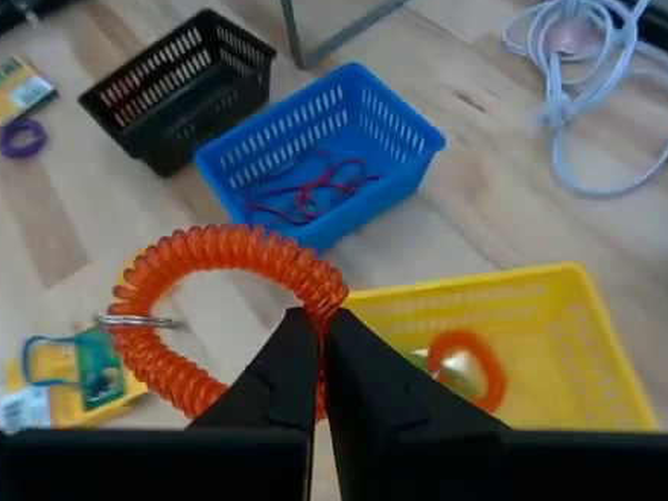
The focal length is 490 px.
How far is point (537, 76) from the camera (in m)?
0.423
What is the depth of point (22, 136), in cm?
51.8
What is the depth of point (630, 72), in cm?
39.9
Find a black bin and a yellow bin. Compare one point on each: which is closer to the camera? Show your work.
Black bin: at (183, 92), depth ≈ 49.7 cm
Yellow bin: at (531, 309), depth ≈ 30.5 cm
Compare the depths: 30.5 < 49.7
Closer: yellow bin
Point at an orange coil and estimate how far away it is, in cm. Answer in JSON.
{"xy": [227, 247], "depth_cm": 11.6}
